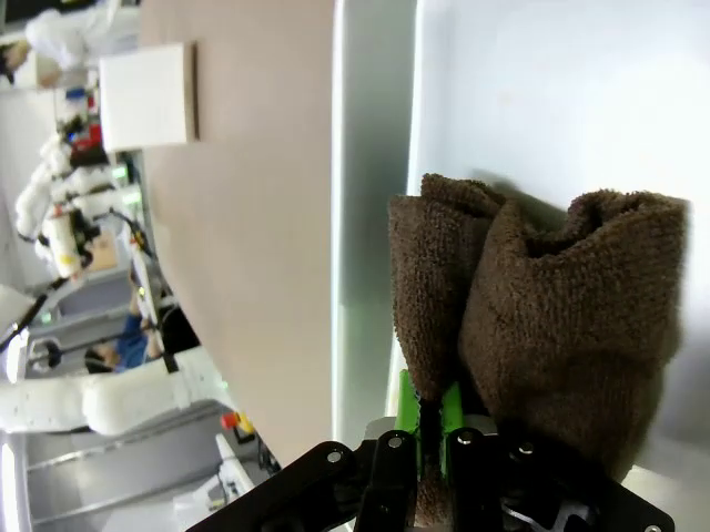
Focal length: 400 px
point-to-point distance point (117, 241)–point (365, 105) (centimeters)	303.4
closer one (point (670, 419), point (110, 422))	point (670, 419)
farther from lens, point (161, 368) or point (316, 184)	point (161, 368)
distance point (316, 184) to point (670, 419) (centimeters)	18.5
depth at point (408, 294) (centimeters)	12.1
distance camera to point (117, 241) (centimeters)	263.5
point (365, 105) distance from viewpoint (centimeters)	13.7
